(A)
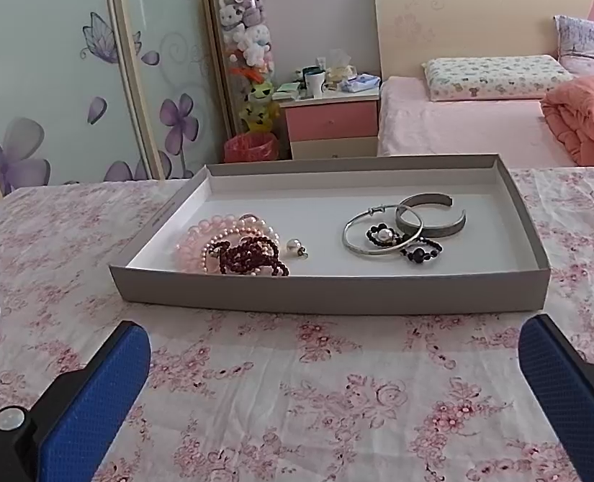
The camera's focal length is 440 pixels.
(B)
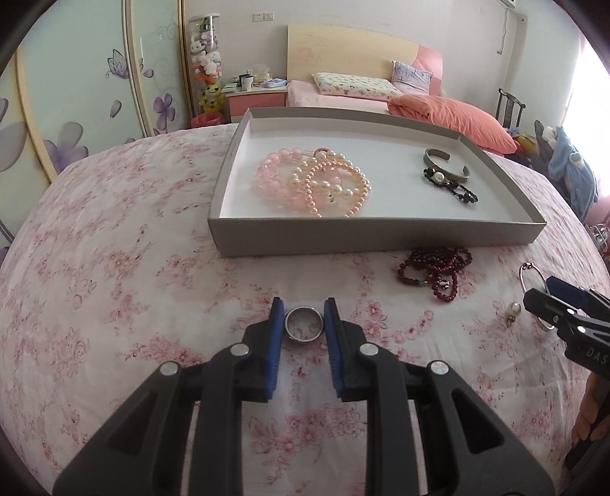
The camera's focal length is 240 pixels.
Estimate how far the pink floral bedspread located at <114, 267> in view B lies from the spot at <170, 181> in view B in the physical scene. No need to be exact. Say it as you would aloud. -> eleven centimetres
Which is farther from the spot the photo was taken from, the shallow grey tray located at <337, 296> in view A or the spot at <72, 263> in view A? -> the spot at <72, 263> in view A
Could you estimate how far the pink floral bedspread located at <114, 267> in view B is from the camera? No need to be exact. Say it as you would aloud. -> fourteen centimetres
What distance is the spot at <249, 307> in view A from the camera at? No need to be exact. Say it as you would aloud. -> thirty-two centimetres
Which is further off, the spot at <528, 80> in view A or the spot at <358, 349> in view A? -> the spot at <528, 80> in view A
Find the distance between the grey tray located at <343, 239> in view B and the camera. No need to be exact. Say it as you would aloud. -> fourteen centimetres
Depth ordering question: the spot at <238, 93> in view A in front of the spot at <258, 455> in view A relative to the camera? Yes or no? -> no
